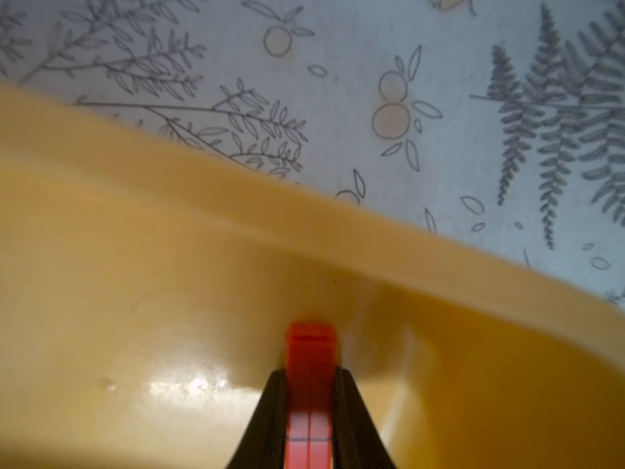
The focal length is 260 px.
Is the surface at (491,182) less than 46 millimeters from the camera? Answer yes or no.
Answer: No.
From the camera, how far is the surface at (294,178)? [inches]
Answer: Roughly 3.5 inches.
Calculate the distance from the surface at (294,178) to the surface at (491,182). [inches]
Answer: Roughly 2.8 inches.
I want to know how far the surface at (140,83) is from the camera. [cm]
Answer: Roughly 8.0 centimeters.
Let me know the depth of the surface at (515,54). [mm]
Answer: Roughly 89 millimeters.
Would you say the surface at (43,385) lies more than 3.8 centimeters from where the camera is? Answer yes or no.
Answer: Yes.
